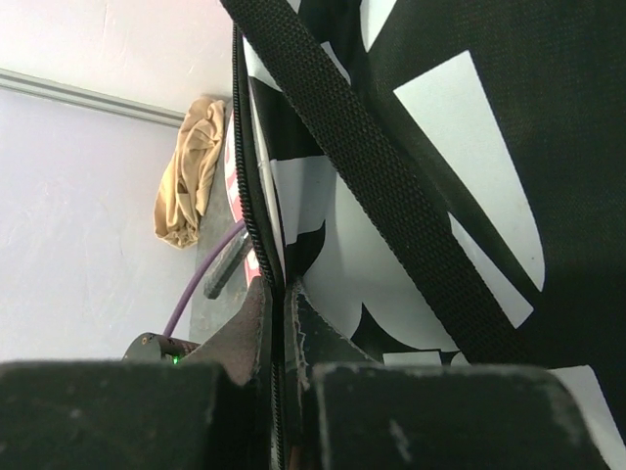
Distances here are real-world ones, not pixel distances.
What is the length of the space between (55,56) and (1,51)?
0.328 ft

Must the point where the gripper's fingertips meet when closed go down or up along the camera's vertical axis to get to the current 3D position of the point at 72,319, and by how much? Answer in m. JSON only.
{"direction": "down", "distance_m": 0.157}

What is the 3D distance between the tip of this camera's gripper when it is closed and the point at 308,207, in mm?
31

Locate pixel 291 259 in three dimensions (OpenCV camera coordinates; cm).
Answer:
(-0.7, 0.8, 13.4)

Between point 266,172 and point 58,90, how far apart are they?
915 mm

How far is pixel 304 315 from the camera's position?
104 mm

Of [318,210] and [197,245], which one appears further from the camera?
[197,245]

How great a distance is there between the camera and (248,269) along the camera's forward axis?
58.8 cm

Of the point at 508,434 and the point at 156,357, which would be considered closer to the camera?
the point at 508,434

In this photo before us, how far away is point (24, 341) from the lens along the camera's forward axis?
0.789 meters

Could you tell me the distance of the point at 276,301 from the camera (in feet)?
0.386

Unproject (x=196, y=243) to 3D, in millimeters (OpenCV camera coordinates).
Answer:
(-260, 18, 921)

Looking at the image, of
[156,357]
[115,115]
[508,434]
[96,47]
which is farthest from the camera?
[115,115]

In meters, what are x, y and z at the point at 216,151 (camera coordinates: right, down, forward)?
(-0.190, -0.164, 0.818)

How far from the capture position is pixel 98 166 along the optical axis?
34.55 inches

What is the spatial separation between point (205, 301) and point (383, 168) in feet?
2.356

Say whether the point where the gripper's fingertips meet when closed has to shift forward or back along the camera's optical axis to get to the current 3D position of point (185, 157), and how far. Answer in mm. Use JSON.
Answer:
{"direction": "forward", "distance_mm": 670}

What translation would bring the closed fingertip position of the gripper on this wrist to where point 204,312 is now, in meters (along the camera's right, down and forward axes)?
(-0.192, 0.129, 0.632)

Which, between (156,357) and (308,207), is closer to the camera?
(308,207)

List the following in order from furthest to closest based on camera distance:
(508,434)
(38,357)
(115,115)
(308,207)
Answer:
(115,115), (38,357), (308,207), (508,434)

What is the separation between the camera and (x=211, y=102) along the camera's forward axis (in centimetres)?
84.3

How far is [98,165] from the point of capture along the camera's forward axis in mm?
878

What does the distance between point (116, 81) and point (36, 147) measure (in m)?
0.214

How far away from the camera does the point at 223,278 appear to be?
63.8cm

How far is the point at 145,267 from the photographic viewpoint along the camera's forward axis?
0.910 meters

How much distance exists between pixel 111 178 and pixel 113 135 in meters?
0.096
